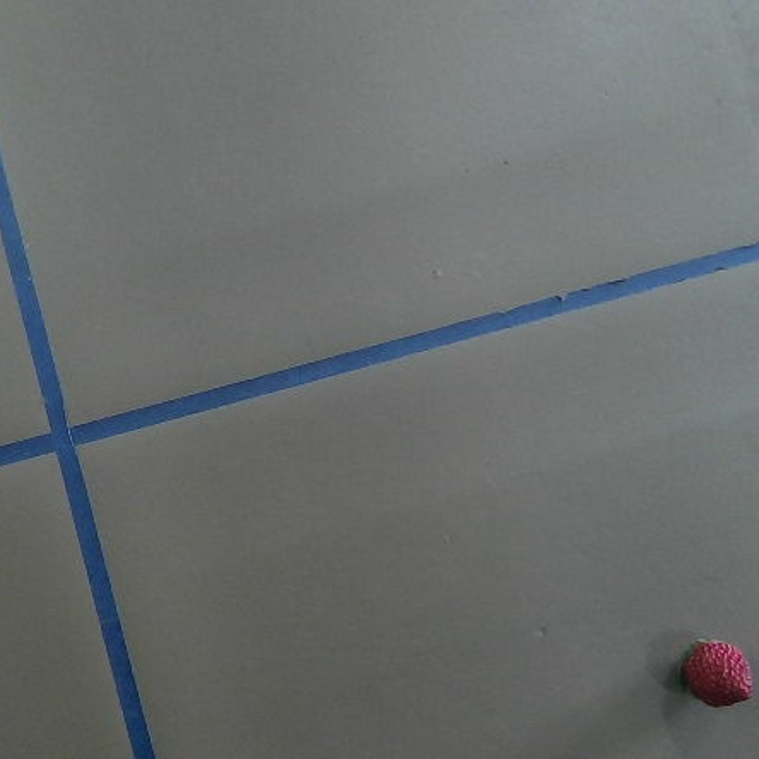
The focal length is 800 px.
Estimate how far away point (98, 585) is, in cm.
39.3
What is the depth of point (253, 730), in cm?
39.1
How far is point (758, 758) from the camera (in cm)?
40.2
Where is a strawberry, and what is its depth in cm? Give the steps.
Position in the image: (717, 667)
Opposite edges: (685, 676), (749, 669)
Span in the image = sqrt((749 - 685)^2 + (676 - 669)^2) = 64 px
Physical span ≈ 3.0 cm
Depth = focal length * physical span / span in the image = 800 * 3.0 / 64 = 37.5 cm
